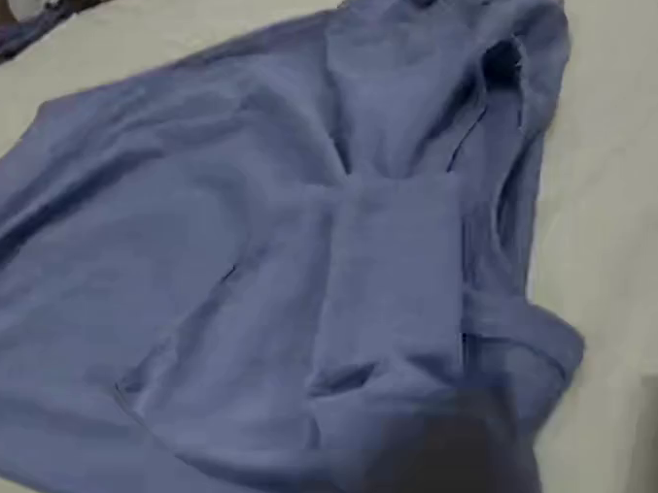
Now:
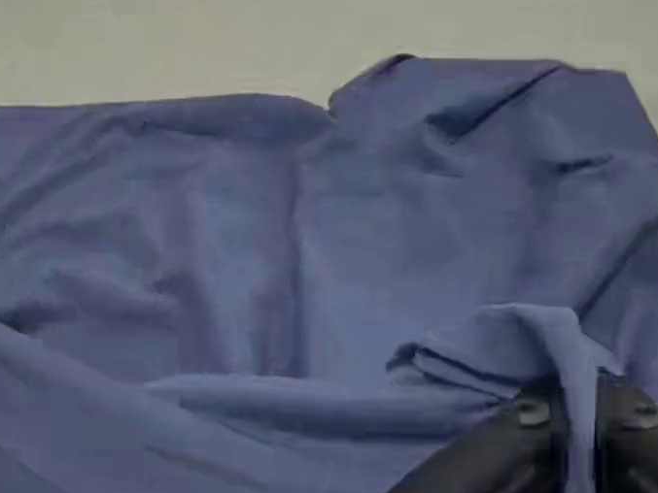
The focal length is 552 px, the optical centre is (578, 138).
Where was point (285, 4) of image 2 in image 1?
out of view
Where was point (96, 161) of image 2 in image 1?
[168, 85]
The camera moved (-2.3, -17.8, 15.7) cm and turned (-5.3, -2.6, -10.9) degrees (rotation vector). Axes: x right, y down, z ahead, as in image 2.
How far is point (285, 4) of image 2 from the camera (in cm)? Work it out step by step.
Same point in image 1: out of view, so can't triangulate
Depth: about 47.9 cm
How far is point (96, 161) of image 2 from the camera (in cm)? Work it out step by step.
Same point in image 1: (168, 85)
Lens distortion: too large to triangulate
Depth: about 28.2 cm
